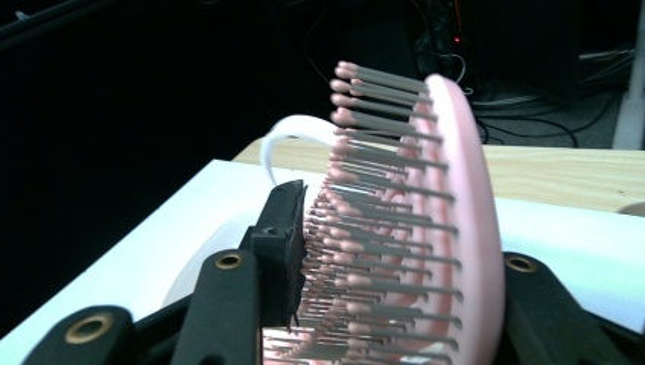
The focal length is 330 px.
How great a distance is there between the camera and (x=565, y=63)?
1189 millimetres

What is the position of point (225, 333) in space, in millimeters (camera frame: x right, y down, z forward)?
(-15, 24, 52)

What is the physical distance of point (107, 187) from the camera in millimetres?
913

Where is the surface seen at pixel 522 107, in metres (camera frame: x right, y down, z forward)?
(0.859, -0.321, 1.408)

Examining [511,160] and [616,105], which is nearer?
[511,160]

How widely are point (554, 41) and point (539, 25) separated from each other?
0.271 ft

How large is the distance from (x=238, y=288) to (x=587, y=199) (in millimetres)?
297

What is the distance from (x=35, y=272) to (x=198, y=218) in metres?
0.702

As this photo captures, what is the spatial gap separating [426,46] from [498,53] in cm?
38.1

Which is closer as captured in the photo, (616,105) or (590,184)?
(590,184)

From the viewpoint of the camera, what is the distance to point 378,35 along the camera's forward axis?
3.746 ft

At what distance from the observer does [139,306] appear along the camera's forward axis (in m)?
0.345

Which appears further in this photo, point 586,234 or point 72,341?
point 586,234

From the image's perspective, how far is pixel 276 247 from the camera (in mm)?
80

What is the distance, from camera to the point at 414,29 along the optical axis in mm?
1254

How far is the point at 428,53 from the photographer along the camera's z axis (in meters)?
1.313

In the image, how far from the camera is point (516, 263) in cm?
7.1

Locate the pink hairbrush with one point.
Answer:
[426, 228]
